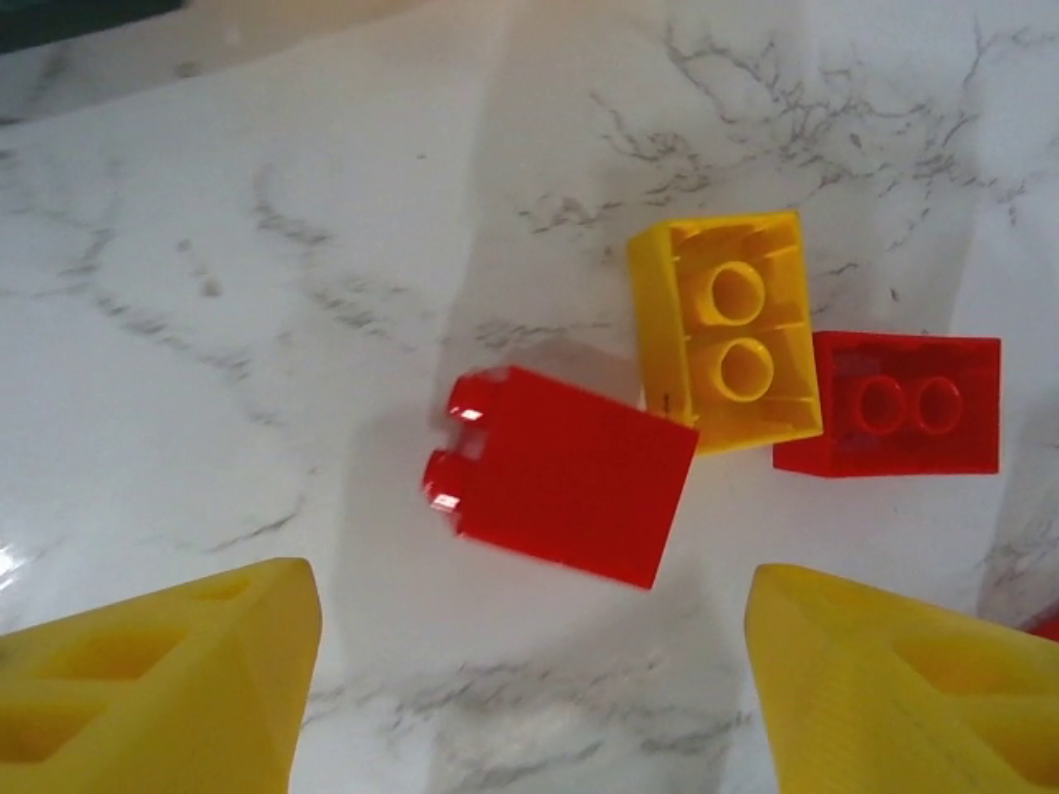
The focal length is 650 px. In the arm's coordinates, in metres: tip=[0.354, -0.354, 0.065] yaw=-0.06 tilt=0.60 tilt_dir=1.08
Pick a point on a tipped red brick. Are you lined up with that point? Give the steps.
Tipped red brick: at (561, 475)
Spot straight below the gripper: (504, 565)
Gap right in the image ≈ 0.009 m
Gap up in the image ≈ 0.016 m
Image right, in the arm's axes = (cos(yaw), sin(yaw)) = (cos(-0.06), sin(-0.06)) = (0.998, -0.060)
Image up, in the arm's axes = (-sin(yaw), cos(yaw)) = (0.060, 0.998)
Move = gap right × image right + gap up × image up = 0.009 × (0.998, -0.060) + 0.016 × (0.060, 0.998) = (0.010, 0.015) m
Target = tip + move = (0.354, -0.354) + (0.010, 0.015) = (0.364, -0.339) m
Distance to move = √(0.010² + 0.015²) = 0.018 m
Lined up (within 0.02 m)? 0.018 < 0.02, so yes
